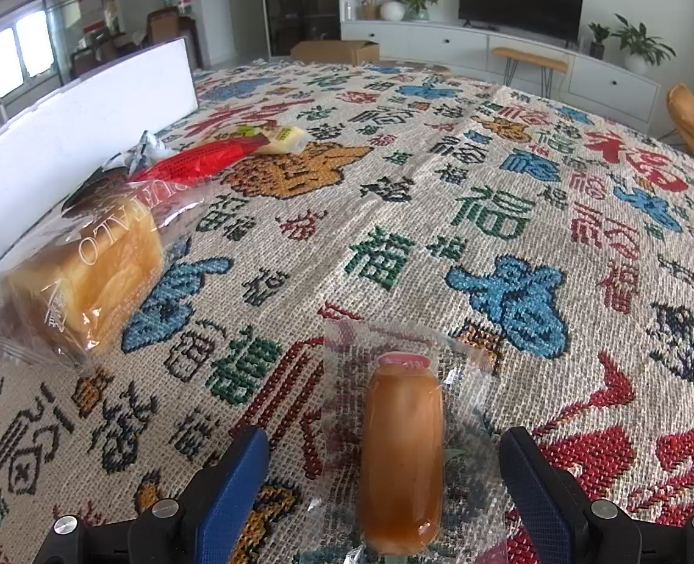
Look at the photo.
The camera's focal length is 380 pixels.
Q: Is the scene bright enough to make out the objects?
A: Yes, the scene is well lit and the objects are easy to make out.
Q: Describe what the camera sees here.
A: A gripper with two blue-padded fingers is positioned around a brown, sausage-shaped item in clear wrapping. To the left are a clear bag of bread and some other packets, next to a white panel or box. A room with a white cabinet, plants and a dark screen is visible in the background.
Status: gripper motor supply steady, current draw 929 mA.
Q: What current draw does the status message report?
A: The reported current draw is 929 mA.
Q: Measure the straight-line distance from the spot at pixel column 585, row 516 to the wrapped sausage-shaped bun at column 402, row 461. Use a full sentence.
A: The spot at pixel column 585, row 516 and the wrapped sausage-shaped bun at column 402, row 461 are 4.9 centimetres apart.
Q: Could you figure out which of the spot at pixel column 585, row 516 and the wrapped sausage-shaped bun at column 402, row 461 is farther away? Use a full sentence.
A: Depth comparison of the spot at pixel column 585, row 516 and the wrapped sausage-shaped bun at column 402, row 461: the farther is the wrapped sausage-shaped bun at column 402, row 461.
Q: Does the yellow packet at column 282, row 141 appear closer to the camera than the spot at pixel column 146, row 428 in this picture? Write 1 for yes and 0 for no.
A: 0
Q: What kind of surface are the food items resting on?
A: They are on a beige woven cloth covered with colourful Chinese characters and other motifs.
